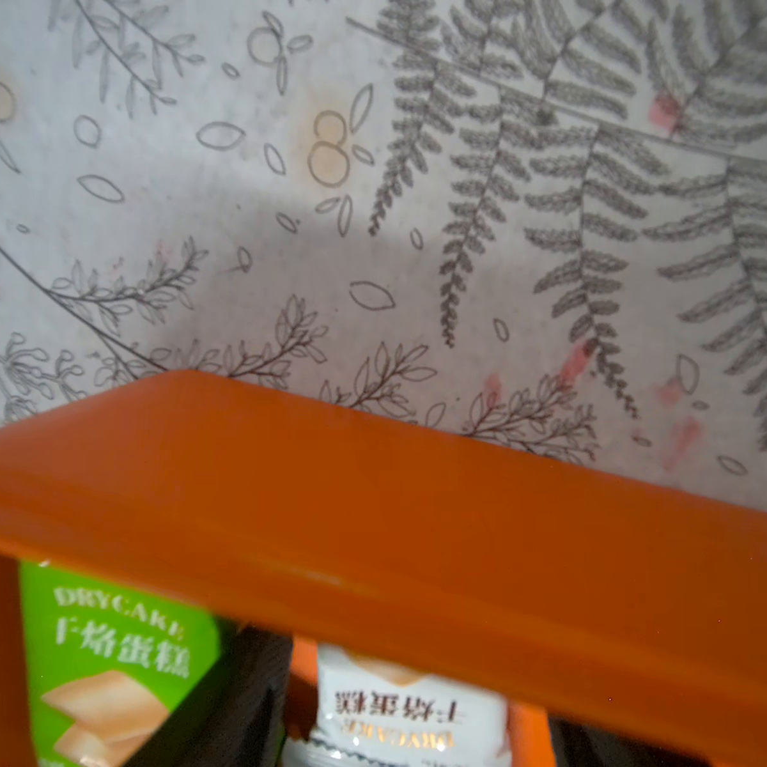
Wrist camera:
which way from the green packet at x=119, y=648 is the gripper in the image, left or right?
Right.

To get to the white packet at x=401, y=717, must the green packet at x=119, y=648 move right or left in the picture?
Right.

